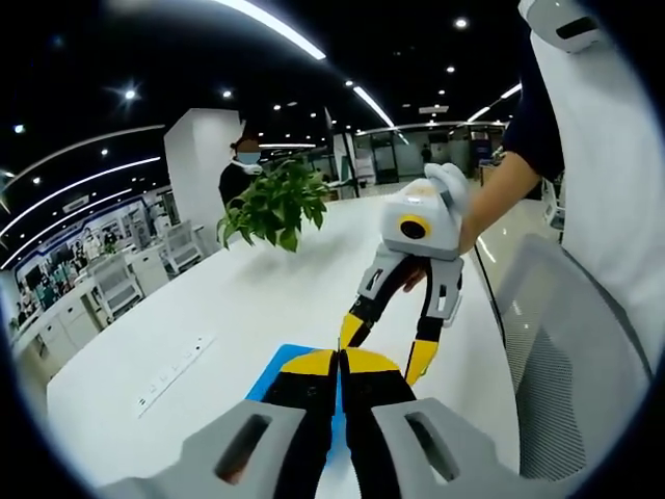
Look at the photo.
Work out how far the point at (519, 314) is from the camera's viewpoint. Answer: Around 293 millimeters.
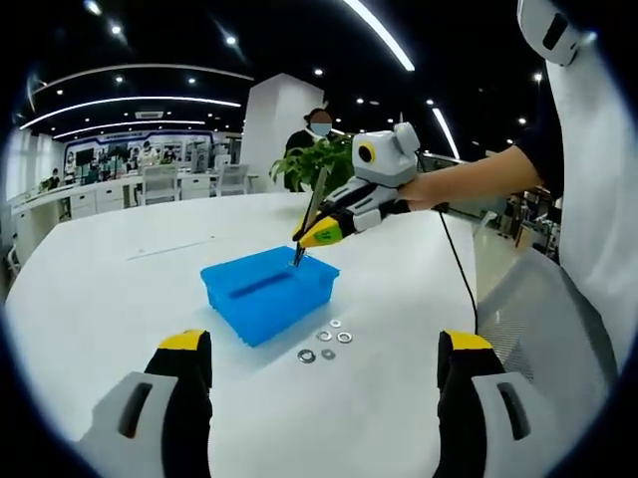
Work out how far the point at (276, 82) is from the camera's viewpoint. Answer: Around 2849 millimeters.
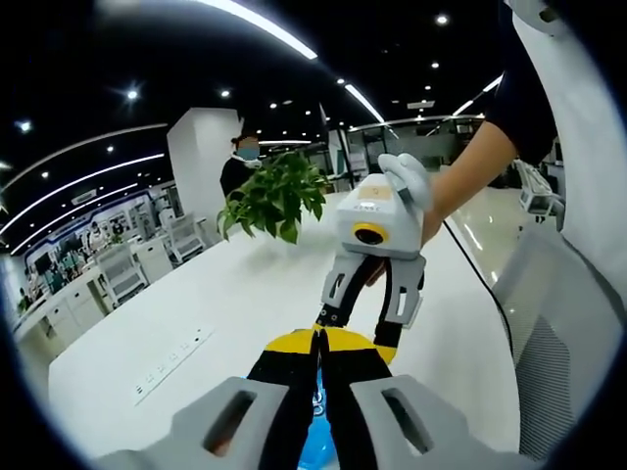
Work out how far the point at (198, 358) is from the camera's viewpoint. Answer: Around 308 millimeters.
